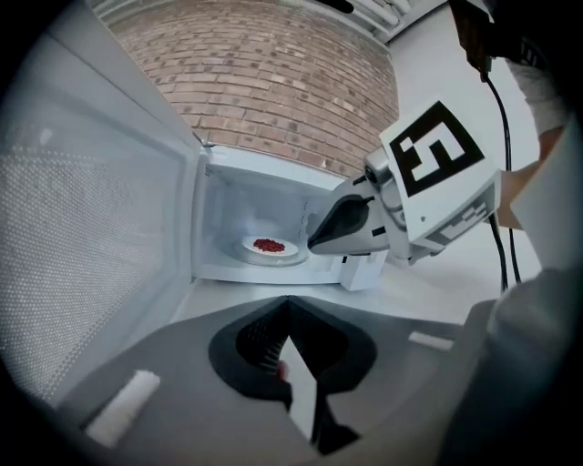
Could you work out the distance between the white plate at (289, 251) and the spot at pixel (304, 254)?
about 1.8 in

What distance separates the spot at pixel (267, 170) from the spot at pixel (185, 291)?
about 9.6 in

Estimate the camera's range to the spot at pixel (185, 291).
about 7.3 in

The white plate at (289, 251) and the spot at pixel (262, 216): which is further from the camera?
the spot at pixel (262, 216)

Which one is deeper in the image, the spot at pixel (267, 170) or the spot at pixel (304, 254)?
the spot at pixel (304, 254)

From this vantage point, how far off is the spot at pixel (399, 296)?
about 12.2 in

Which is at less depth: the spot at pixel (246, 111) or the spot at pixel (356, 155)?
the spot at pixel (246, 111)

